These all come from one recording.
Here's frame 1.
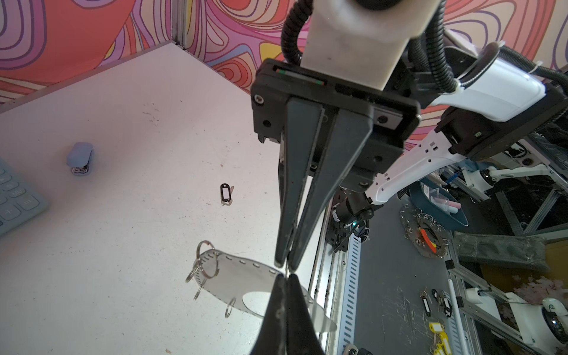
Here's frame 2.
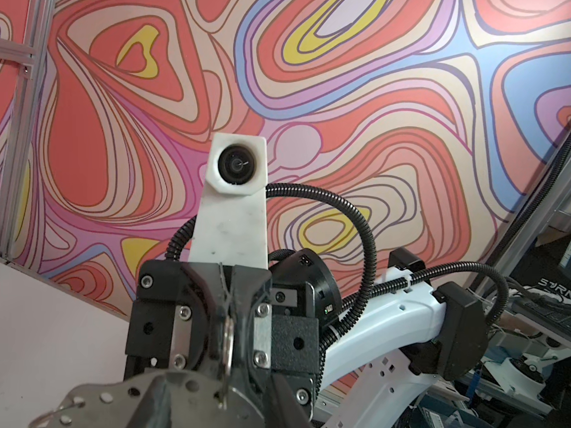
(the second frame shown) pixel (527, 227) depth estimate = 28 inches
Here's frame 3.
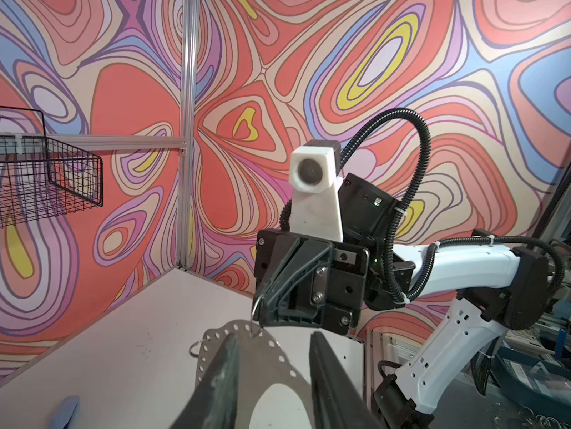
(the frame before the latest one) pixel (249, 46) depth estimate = 24 inches
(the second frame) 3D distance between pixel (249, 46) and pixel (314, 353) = 23 inches
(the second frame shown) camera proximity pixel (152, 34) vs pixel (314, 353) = Pixel (314, 353)
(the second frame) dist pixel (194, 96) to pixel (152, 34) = 6 inches
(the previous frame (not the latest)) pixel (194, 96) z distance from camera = 25 inches
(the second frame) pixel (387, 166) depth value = 27 inches
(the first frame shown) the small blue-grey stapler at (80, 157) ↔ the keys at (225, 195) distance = 11 inches
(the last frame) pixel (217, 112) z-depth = 30 inches
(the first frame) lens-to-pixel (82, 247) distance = 13 inches
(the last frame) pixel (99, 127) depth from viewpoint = 22 inches
